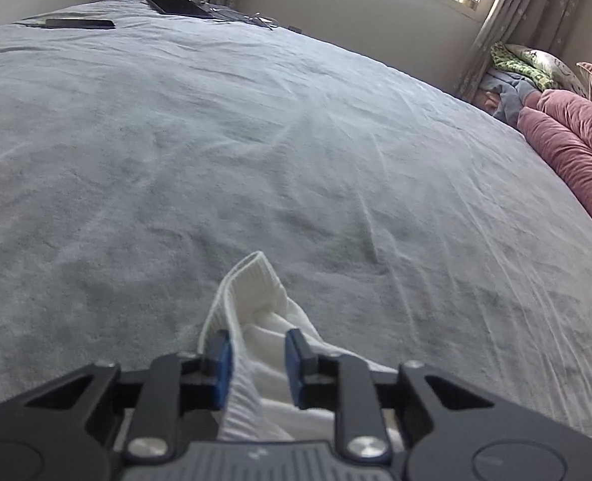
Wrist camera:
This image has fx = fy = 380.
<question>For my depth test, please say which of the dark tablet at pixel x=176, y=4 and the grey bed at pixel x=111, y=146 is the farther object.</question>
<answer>Between the dark tablet at pixel x=176, y=4 and the grey bed at pixel x=111, y=146, the more distant from the lens is the dark tablet.</answer>
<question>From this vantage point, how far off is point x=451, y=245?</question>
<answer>The range from the camera to point x=451, y=245 is 349 millimeters.</answer>
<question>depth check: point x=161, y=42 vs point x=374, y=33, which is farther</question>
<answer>Ranking point x=161, y=42 and point x=374, y=33 by depth, the farther comes out as point x=374, y=33.</answer>
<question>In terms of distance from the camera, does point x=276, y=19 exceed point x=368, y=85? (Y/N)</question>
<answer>Y</answer>
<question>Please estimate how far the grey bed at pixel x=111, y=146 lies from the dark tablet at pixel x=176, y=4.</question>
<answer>In the real scene, the grey bed at pixel x=111, y=146 and the dark tablet at pixel x=176, y=4 are separated by 1025 millimeters, point to point.</answer>
